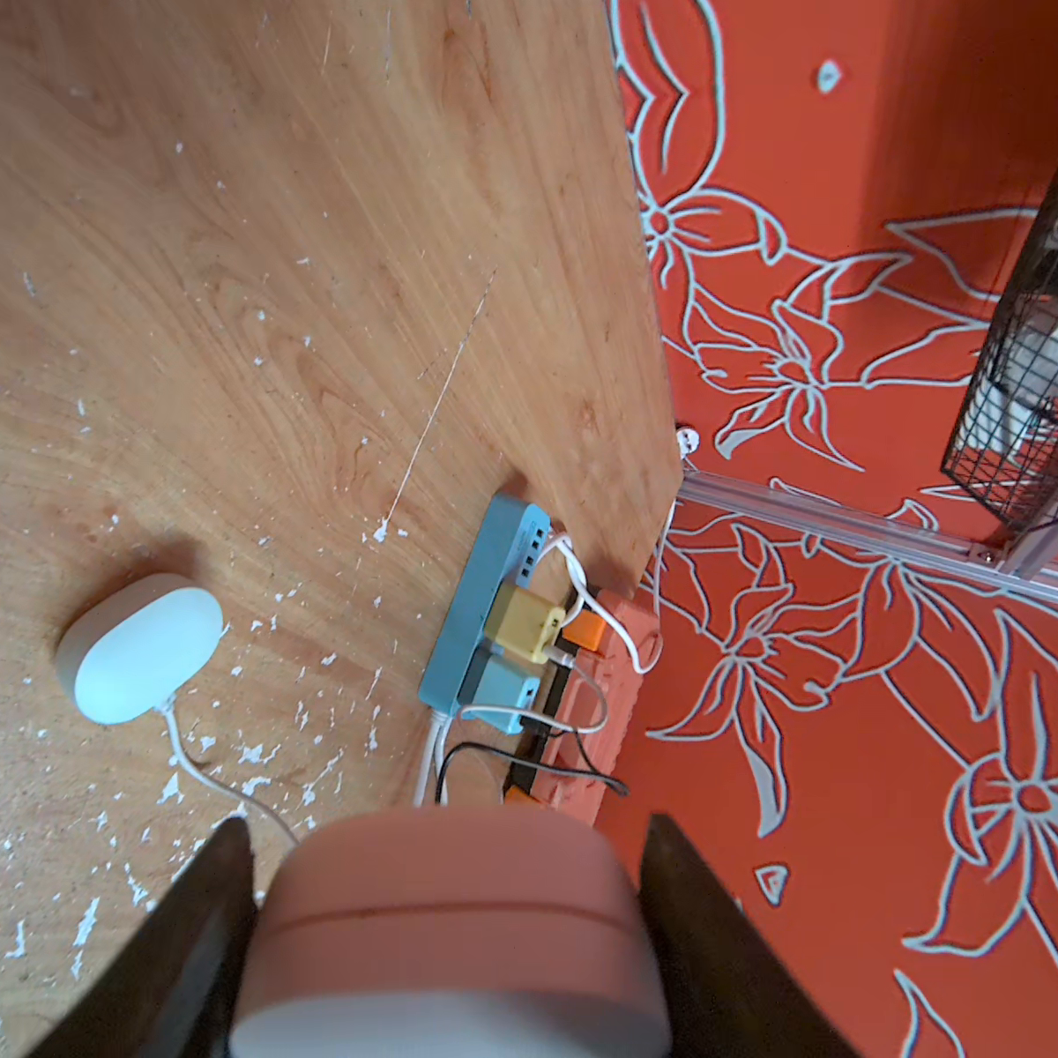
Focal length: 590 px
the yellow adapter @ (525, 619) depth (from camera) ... 412 mm
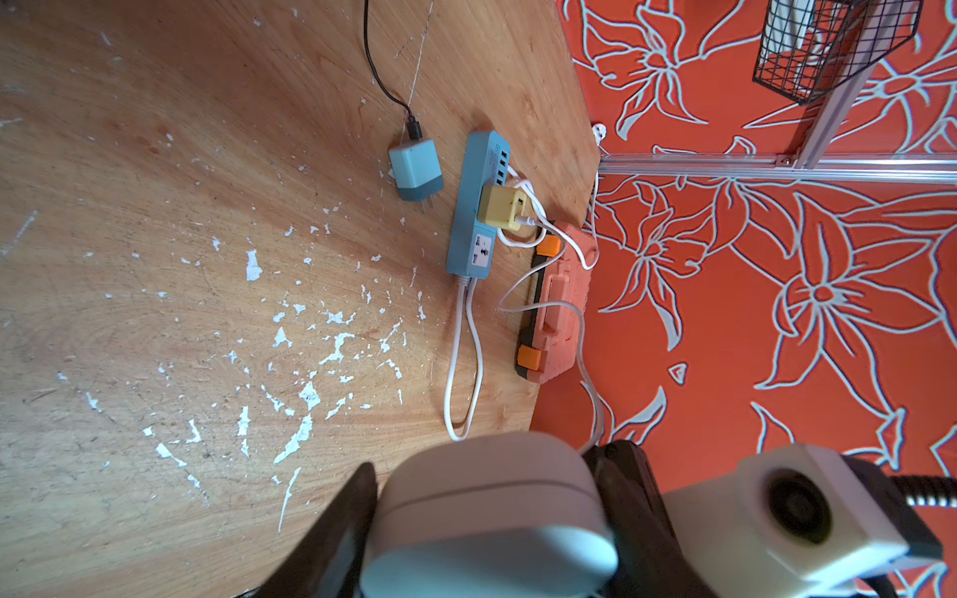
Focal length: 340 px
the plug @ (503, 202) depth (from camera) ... 363 mm
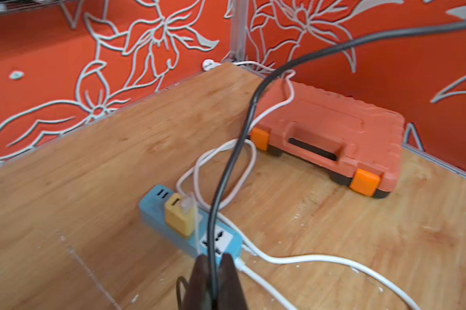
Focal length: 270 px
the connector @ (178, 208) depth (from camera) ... 342 mm
